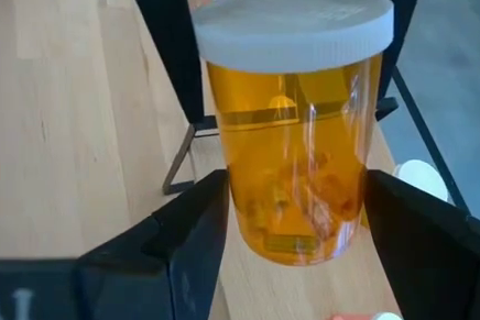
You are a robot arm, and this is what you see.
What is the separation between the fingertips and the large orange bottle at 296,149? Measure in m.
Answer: 0.030 m
